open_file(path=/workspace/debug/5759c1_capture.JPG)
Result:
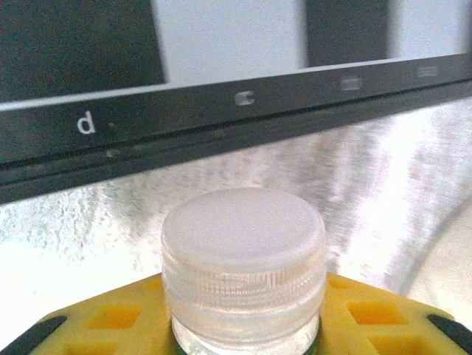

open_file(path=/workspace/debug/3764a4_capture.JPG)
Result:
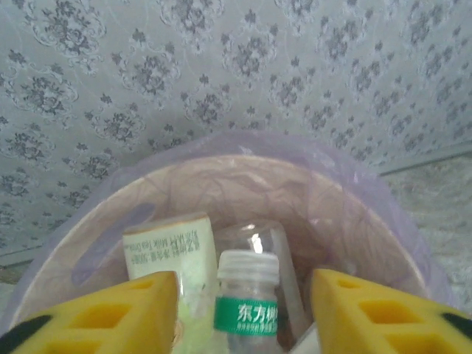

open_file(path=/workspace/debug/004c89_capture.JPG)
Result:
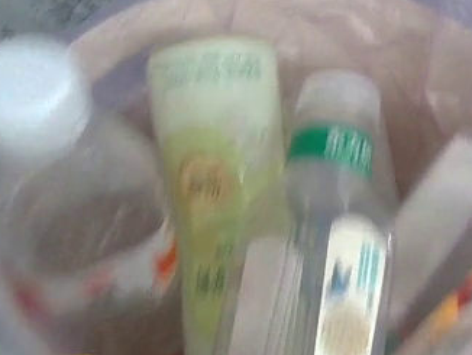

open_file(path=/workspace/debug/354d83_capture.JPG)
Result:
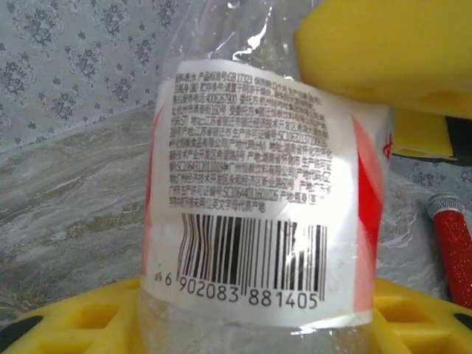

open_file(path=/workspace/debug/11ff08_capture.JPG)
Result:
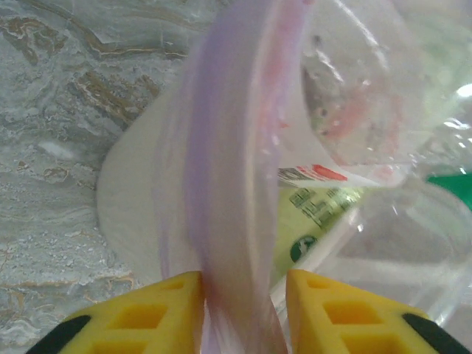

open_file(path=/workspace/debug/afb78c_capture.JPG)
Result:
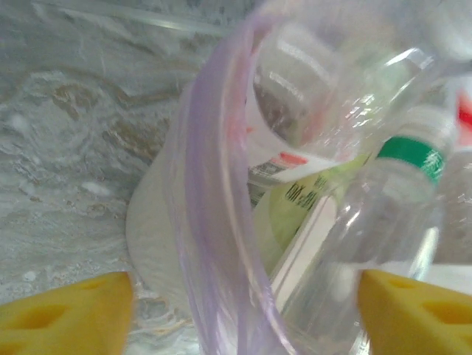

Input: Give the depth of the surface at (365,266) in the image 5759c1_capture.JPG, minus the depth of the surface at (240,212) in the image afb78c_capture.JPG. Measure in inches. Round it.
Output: 3 inches
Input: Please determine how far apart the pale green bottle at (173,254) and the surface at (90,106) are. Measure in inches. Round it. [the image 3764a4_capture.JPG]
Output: ~9 inches
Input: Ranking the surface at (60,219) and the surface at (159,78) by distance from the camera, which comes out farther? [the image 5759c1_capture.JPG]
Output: The surface at (60,219)
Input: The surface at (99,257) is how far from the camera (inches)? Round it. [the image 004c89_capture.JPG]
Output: ~9 inches
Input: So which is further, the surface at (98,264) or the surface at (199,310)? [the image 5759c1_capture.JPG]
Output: The surface at (98,264)
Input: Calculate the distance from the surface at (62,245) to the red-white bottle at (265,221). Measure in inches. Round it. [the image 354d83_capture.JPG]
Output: ~15 inches
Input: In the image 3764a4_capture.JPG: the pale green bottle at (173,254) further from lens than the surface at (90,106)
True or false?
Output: False
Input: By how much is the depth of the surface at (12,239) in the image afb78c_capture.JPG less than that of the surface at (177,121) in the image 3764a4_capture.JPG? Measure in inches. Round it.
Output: 3 inches
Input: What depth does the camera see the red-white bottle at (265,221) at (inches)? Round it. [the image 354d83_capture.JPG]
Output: ~2 inches
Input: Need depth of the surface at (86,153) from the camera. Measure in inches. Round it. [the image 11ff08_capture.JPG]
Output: ~13 inches
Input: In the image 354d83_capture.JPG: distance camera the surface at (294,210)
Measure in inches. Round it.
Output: ~2 inches
